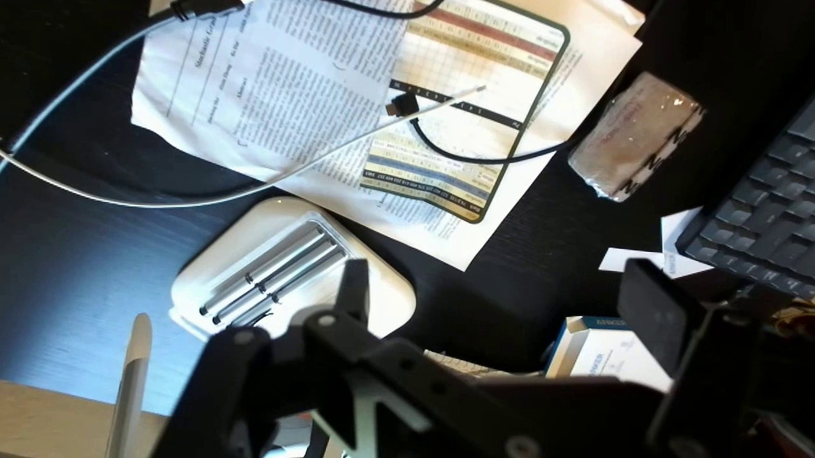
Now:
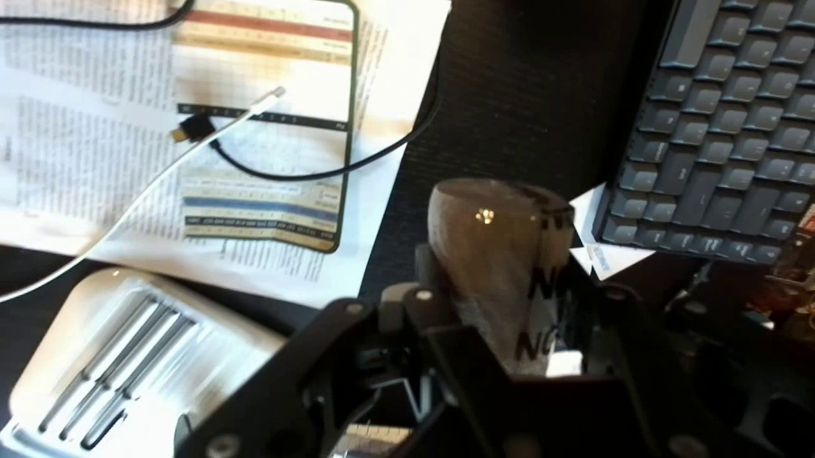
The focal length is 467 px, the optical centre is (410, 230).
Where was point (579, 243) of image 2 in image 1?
[660, 249]
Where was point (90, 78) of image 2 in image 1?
[330, 45]
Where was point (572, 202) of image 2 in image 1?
[666, 217]
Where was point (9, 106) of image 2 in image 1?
[255, 54]
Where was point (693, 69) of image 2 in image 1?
[811, 142]
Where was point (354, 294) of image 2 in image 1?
[473, 253]
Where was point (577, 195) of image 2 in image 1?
[673, 213]
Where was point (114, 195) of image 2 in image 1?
[312, 141]
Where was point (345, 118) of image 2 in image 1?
[522, 119]
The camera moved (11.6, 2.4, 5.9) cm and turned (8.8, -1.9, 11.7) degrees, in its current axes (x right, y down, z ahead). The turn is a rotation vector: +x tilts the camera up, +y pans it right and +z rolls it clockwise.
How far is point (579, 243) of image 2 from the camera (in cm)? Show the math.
Same point in image 1: (660, 249)
Lens distortion: small
Without the rotation = (660, 249) rotated by (-8.8, 1.9, -11.7) degrees = (689, 268)
Parallax in x = 689 - 579 = 110 px
Pixels from centre = 689 - 410 = 279 px
Depth = (focal length * move right - pixels from centre * move ahead) / parallax = (467 * 11.6 - 279 * 5.9) / 110 = (5417.2 - 1646.1) / 110 = 3771.1 / 110 = 34.3 cm
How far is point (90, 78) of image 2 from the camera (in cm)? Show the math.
Same point in image 1: (330, 45)
Lens distortion: small
Without the rotation = (330, 45) rotated by (-8.8, 1.9, -11.7) degrees = (322, 141)
Parallax in x = 322 - 90 = 232 px
Pixels from centre = 322 - 410 = -88 px
Depth = (focal length * move right - pixels from centre * move ahead) / parallax = (467 * 11.6 - (-88) * 5.9) / 232 = (5417.2 - (-519.2)) / 232 = 5936.4 / 232 = 25.6 cm
